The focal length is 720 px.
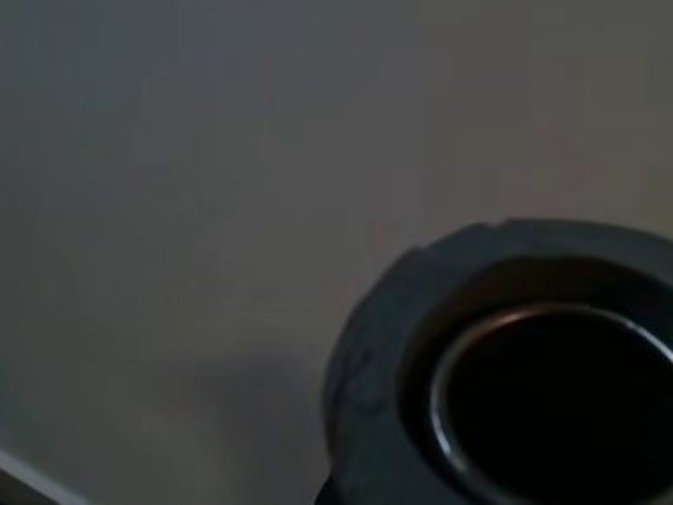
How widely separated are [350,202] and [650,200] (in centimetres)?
16.0

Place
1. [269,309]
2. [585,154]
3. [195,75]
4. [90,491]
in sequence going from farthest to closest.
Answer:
1. [90,491]
2. [269,309]
3. [195,75]
4. [585,154]

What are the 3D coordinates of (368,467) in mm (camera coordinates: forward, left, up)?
(64, -3, -19)

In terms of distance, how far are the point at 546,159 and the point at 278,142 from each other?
149 mm

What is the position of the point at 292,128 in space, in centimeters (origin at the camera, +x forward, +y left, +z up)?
(39.4, 2.3, 6.8)

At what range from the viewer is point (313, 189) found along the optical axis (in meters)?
0.411

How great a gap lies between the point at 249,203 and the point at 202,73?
0.081m

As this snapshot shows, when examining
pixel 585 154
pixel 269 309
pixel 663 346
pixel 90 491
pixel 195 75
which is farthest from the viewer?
pixel 90 491

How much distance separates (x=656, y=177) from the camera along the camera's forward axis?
0.319 meters

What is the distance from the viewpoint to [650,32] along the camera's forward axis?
0.287m

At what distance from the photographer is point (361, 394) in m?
0.065

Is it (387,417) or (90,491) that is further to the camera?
(90,491)

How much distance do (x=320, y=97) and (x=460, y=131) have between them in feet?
0.250

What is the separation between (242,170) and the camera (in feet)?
1.398

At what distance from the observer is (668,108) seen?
0.300 metres

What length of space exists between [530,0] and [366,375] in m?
0.278

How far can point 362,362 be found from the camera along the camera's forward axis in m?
0.065

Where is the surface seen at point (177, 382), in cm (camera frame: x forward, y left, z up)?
(57.2, 12.1, -10.0)

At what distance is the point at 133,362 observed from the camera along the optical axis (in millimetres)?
584

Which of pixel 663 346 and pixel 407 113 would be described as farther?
pixel 407 113

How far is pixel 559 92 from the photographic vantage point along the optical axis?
0.318 meters

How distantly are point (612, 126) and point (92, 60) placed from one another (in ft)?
0.958

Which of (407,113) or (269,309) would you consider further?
(269,309)
